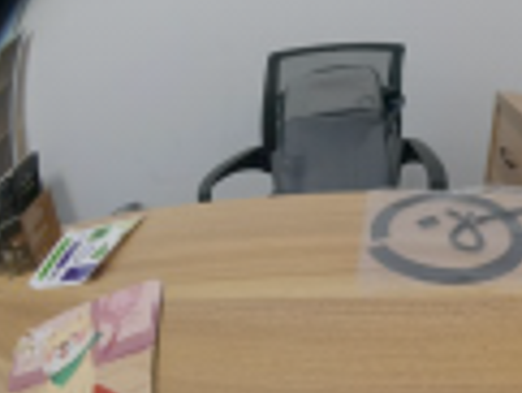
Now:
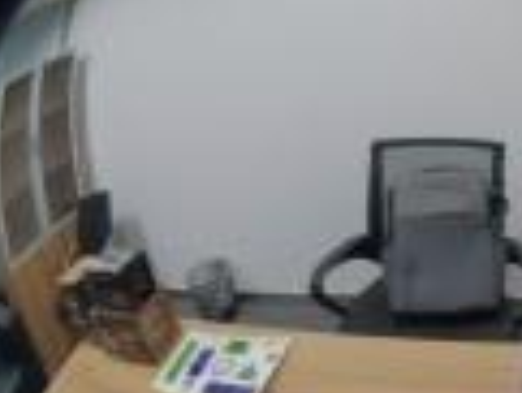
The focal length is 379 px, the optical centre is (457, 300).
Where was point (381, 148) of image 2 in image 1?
[278, 60]
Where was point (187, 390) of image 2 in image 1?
[51, 280]
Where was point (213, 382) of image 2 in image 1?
[72, 267]
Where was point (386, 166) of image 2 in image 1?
[281, 76]
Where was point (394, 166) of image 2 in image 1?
[289, 73]
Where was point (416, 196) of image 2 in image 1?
[307, 97]
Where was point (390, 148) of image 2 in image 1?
[286, 59]
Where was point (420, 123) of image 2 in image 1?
[325, 39]
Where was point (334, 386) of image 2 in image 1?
[166, 246]
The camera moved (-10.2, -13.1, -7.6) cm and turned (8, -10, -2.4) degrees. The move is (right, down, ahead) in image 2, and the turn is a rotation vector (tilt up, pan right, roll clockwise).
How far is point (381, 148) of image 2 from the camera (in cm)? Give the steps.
Same point in image 1: (278, 60)
Lens distortion: too large to triangulate
Depth ≈ 109.1 cm
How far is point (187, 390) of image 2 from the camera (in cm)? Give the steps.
Same point in image 1: (51, 280)
Lens distortion: too large to triangulate
Depth ≈ 41.0 cm
